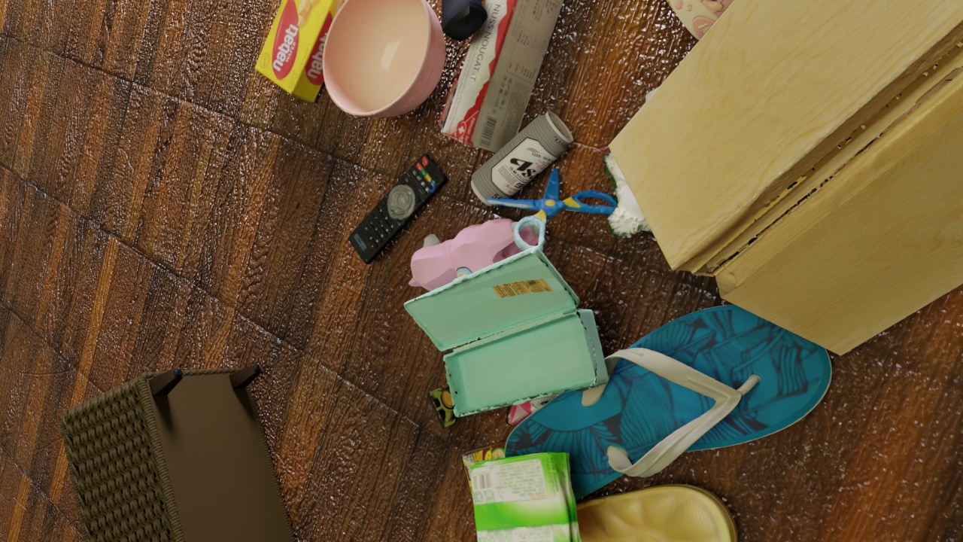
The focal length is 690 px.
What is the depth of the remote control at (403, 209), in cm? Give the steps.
Opposite edges: (437, 165), (356, 251)
Physical size across the line of sight ~ 13.6 cm
Apparent size = sqrt((437 - 356)**2 + (251 - 165)**2) = 118 px
Distance = focal length * physical size / apparent size = 690 * 13.6 / 118 = 79.5 cm
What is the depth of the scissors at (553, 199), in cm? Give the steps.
Opposite edges: (488, 204), (606, 193)
Physical size across the line of sight ~ 11.2 cm
Apparent size = sqrt((606 - 488)**2 + (204 - 193)**2) = 119 px
Distance = focal length * physical size / apparent size = 690 * 11.2 / 119 = 64.9 cm
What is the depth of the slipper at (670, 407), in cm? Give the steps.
Opposite edges: (505, 456), (824, 349)
Physical size across the line of sight ~ 28.5 cm
Apparent size = sqrt((824 - 505)**2 + (456 - 349)**2) = 336 px
Distance = focal length * physical size / apparent size = 690 * 28.5 / 336 = 58.5 cm
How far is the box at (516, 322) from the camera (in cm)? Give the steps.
Opposite edges: (445, 373), (592, 313)
Physical size across the line of sight ~ 14.7 cm
Apparent size = sqrt((592 - 445)**2 + (373 - 313)**2) = 159 px
Distance = focal length * physical size / apparent size = 690 * 14.7 / 159 = 63.8 cm
